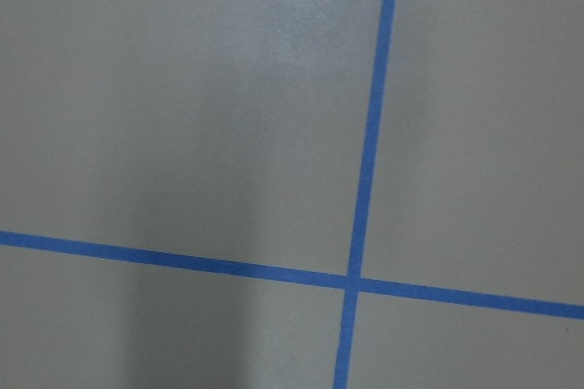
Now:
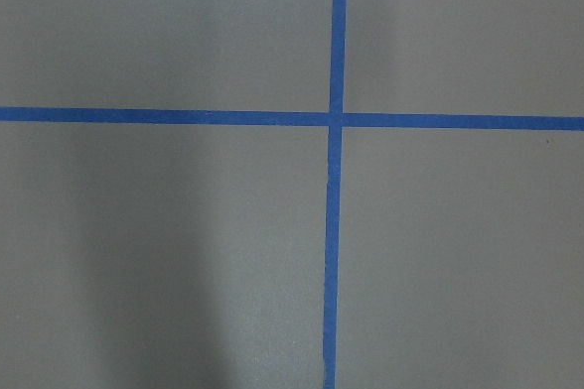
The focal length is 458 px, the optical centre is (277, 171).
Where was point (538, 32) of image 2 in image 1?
[561, 219]
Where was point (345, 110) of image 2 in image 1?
[362, 275]
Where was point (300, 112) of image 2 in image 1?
[318, 272]
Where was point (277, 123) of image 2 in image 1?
[294, 280]
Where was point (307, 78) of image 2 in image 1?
[328, 240]
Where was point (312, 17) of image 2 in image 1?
[338, 182]
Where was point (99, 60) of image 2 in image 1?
[134, 201]
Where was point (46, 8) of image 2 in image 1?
[93, 149]
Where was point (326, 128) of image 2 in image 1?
[343, 290]
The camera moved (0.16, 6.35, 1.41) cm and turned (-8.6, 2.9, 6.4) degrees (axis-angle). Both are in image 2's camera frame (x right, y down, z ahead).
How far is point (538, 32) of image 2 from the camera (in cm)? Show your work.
In image 1: (561, 219)
Lens distortion: small
Without the rotation = (561, 219) rotated by (8.6, -2.9, -6.4) degrees = (530, 120)
Shift in y = 120 - 32 = 88 px
Pixels from centre = 120 - 171 = -51 px
Depth = (focal length * move down - pixels from centre * move ahead) / shift = (458 * 6.35 - (-51) * 1.41) / 88 = (2908.3 - (-71.91)) / 88 = 2980.21 / 88 = 33.9 cm
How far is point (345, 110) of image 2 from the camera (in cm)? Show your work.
In image 1: (362, 275)
Lens distortion: small
Without the rotation = (362, 275) rotated by (8.6, -2.9, -6.4) degrees = (344, 196)
Shift in y = 196 - 110 = 86 px
Pixels from centre = 196 - 171 = 25 px
Depth = (focal length * move down - pixels from centre * move ahead) / shift = (458 * 6.35 - 25 * 1.41) / 86 = (2908.3 - 35.25) / 86 = 2873.05 / 86 = 33.4 cm
